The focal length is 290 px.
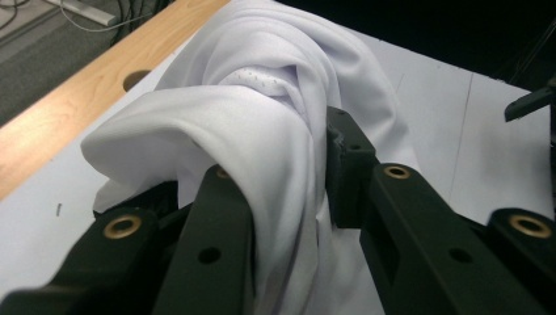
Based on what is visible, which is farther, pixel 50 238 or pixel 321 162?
pixel 50 238

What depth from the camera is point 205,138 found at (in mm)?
78

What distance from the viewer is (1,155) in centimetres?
31.1

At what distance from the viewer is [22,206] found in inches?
10.42

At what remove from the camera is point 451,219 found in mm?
63

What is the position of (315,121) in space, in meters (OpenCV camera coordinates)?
(0.013, -0.013, 0.100)

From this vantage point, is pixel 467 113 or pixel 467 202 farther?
pixel 467 113

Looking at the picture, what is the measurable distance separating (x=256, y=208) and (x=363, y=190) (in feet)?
0.120

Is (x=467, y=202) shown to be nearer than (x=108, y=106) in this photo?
Yes

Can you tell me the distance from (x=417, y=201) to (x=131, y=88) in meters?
0.374

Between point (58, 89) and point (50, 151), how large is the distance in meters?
0.099

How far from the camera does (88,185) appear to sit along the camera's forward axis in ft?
0.923

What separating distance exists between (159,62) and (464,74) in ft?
1.483

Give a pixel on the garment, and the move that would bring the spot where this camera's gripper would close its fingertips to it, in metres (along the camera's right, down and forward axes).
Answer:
(262, 131), offset (-0.009, -0.003, -0.024)

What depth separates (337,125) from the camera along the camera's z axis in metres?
0.102

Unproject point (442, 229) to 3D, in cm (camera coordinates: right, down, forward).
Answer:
(3.5, 1.5, 6.0)

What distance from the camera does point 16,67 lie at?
1265mm

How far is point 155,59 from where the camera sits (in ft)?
1.360
